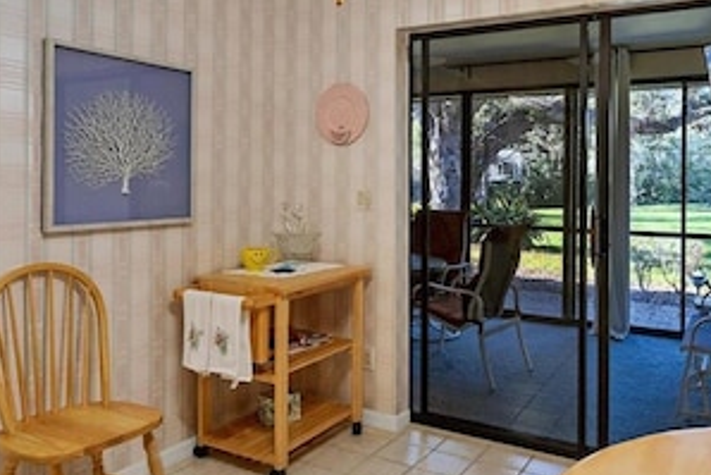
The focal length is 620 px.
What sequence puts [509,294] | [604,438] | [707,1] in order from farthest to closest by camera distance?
[509,294]
[604,438]
[707,1]

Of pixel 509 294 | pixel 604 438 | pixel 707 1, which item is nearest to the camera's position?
pixel 707 1

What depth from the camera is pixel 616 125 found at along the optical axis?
9.98 feet

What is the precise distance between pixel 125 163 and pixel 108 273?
45cm

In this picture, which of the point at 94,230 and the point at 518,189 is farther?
the point at 518,189

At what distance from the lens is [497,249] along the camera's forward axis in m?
3.37

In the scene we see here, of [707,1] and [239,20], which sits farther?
[239,20]

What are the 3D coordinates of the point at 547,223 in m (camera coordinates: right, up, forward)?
(1.00, 0.09, 3.18)

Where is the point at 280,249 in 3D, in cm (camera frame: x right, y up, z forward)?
(-40, -5, 335)

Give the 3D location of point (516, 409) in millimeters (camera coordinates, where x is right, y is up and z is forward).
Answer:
(850, -883, 3325)

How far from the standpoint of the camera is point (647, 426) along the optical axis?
122 inches

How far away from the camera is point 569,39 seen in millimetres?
2809

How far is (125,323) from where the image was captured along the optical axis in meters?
2.63

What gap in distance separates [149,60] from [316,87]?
985 millimetres

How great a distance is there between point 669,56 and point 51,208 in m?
2.94

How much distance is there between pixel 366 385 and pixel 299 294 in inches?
32.4

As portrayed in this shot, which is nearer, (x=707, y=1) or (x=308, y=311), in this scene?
(x=707, y=1)

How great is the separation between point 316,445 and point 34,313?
57.4 inches

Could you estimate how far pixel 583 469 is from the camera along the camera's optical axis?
120 centimetres

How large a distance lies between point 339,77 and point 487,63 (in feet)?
2.58

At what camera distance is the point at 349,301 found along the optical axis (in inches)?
128

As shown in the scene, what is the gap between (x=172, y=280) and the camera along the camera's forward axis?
2.83 m

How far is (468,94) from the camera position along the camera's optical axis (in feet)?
10.7
